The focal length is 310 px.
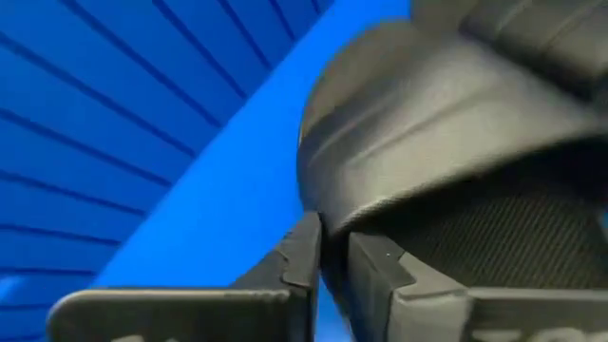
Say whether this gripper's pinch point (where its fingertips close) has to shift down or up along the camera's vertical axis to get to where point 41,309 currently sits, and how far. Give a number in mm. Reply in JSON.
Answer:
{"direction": "down", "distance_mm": 75}

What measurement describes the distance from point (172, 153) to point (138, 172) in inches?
1.01

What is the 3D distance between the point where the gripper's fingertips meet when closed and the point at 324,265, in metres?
0.019

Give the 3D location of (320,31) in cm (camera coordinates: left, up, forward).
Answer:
(-1.1, 11.2, 24.1)

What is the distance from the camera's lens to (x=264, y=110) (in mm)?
235

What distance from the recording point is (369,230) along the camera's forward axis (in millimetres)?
88

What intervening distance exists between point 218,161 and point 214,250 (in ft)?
0.220

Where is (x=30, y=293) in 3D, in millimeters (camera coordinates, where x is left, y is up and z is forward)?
(182, -79, 201)

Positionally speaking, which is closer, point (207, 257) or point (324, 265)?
point (324, 265)

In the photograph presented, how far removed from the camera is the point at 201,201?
8.94 inches

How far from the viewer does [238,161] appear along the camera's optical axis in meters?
0.228

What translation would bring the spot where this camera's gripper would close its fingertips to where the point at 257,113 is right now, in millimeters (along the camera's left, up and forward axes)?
(47, 65, 127)

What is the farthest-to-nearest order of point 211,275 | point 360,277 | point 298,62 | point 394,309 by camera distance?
point 298,62, point 211,275, point 360,277, point 394,309

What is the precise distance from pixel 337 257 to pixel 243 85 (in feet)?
0.583

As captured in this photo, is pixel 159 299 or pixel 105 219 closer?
pixel 159 299

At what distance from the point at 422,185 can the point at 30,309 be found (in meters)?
0.267

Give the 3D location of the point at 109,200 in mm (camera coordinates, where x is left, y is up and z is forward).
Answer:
(132, -18, 206)

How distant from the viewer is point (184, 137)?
219 millimetres

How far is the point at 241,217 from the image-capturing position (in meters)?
0.210

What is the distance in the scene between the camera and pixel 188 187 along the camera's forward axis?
0.236 meters

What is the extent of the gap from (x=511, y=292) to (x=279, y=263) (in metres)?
0.045

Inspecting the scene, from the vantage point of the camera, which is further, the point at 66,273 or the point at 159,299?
the point at 66,273

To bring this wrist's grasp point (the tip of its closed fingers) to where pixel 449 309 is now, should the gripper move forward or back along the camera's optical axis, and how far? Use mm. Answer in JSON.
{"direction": "back", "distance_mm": 72}

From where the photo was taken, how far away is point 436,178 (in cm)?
8.1

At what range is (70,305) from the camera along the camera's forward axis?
33 mm

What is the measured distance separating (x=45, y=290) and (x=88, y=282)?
0.026 metres

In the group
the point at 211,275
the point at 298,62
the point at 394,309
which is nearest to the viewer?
the point at 394,309
